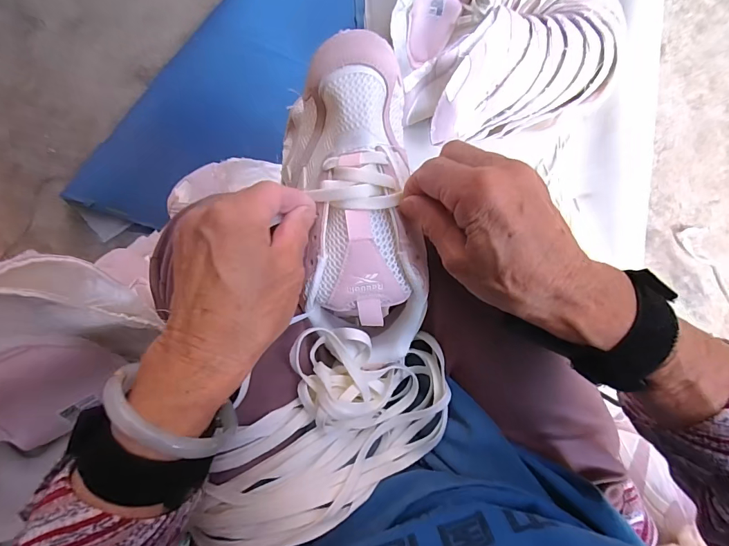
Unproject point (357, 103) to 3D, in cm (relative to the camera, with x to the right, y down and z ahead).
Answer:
(-0.4, -10.8, 25.1)

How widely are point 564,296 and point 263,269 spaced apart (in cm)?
15.1

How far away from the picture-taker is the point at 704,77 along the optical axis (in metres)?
0.81

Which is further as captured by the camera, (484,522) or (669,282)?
(669,282)

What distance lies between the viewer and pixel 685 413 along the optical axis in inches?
7.49

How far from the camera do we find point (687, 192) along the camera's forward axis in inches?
30.64

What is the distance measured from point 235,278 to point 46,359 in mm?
159

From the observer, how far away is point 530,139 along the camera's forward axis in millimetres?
739

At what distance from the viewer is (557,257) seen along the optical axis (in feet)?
0.64

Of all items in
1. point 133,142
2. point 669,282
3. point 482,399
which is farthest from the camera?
point 669,282

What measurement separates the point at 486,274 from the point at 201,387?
5.92 inches

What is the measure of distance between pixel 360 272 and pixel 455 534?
0.16 m

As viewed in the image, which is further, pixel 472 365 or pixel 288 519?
pixel 472 365

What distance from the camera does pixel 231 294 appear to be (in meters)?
0.19

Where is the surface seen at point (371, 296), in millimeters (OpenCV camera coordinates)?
(4, 16, 260)

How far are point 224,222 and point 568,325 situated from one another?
0.18m

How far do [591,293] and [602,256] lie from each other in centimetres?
61.3

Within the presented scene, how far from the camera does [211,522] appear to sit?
26.9 cm

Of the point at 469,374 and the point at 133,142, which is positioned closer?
the point at 469,374

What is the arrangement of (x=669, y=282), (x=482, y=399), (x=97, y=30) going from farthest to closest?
(x=669, y=282) → (x=97, y=30) → (x=482, y=399)

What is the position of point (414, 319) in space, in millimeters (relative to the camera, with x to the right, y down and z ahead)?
(37, 35, 292)

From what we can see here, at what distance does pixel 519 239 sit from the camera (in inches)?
7.66

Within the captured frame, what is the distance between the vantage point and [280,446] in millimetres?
279
